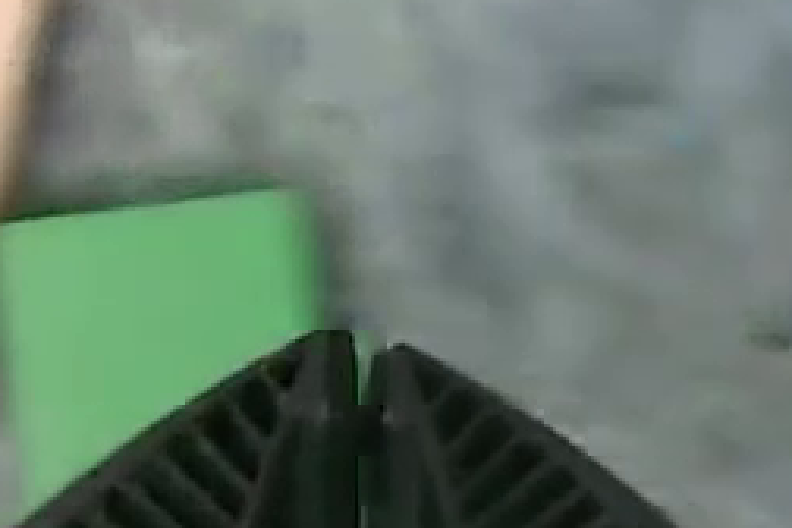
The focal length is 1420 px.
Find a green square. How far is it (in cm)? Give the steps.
Location: (133, 309)
Opposite edges: (4, 368), (319, 310)
Size in the image = sqrt((319 - 4)^2 + (368 - 310)^2) = 320 px
Physical size: about 3.8 cm
Depth = focal length * physical size / size in the image = 1420 * 3.8 / 320 = 16.9 cm
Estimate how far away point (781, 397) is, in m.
0.18
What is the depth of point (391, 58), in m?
0.18
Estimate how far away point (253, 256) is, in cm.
16.9
